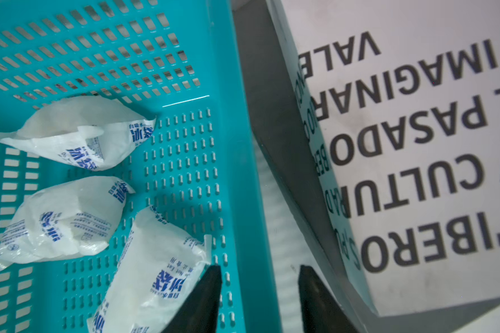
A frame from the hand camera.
From fingertips to the turquoise basket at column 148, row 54, what's the distance (metres)? A rough figure will do.
About 0.17 m
